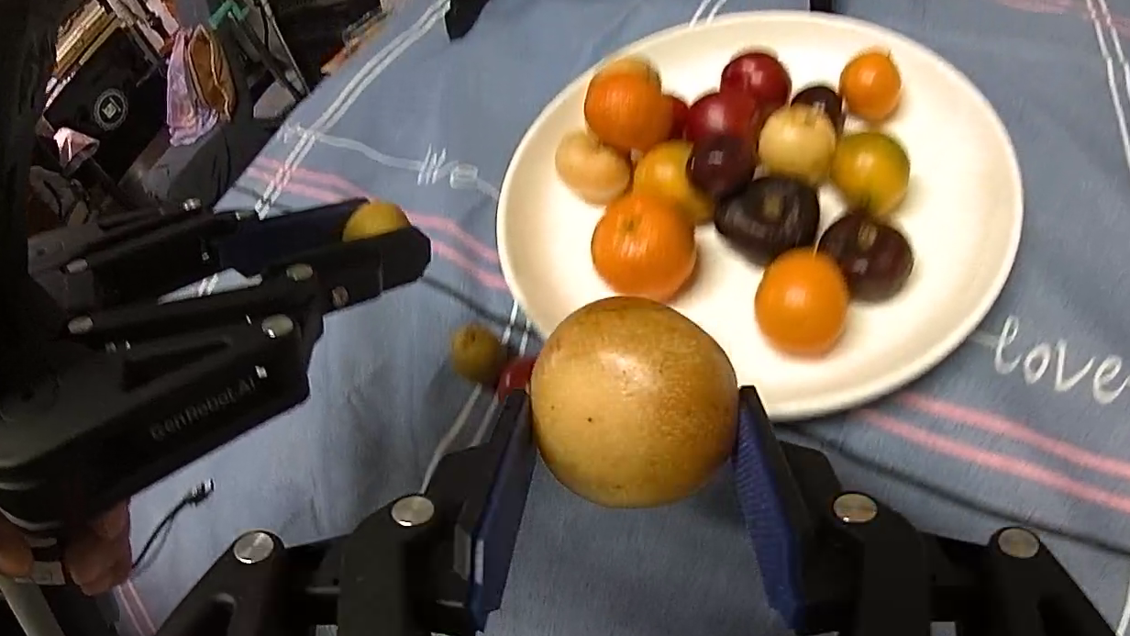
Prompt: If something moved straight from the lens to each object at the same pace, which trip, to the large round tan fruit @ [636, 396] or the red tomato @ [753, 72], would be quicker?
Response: the large round tan fruit

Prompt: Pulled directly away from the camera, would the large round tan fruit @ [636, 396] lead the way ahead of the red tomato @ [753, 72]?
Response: no

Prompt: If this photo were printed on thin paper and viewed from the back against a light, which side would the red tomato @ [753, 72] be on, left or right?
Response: left

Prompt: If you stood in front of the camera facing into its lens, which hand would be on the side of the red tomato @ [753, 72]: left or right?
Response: left

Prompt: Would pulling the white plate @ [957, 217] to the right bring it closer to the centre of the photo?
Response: no

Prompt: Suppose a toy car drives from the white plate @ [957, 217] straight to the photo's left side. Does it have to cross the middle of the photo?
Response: yes

